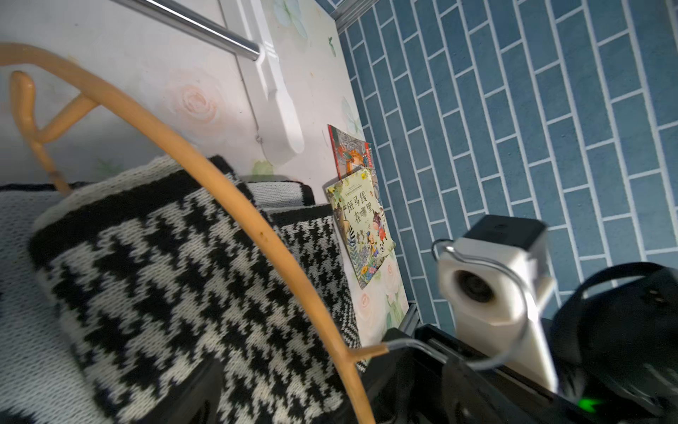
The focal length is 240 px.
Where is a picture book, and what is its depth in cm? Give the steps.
Position in the image: (358, 212)
Edges: (346, 177), (378, 269)
Span in pixels = sqrt((378 - 346)**2 + (269 - 177)**2) = 97 px
Actual span ~ 18.5 cm
Depth = focal length * actual span / span in pixels = 240 * 18.5 / 97 = 45.8 cm
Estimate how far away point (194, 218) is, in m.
0.150
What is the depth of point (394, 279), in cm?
57.4
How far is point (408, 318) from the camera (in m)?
0.596
